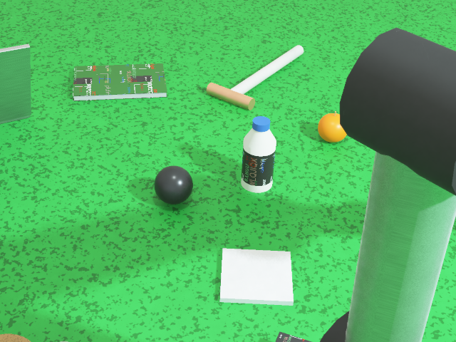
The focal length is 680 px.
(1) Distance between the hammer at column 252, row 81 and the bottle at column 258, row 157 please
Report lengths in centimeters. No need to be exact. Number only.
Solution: 38
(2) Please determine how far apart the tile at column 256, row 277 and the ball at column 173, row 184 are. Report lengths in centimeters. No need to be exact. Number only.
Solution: 22
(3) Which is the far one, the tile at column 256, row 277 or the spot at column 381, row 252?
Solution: tile at column 256, row 277
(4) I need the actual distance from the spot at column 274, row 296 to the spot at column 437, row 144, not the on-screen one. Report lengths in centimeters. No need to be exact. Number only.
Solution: 56
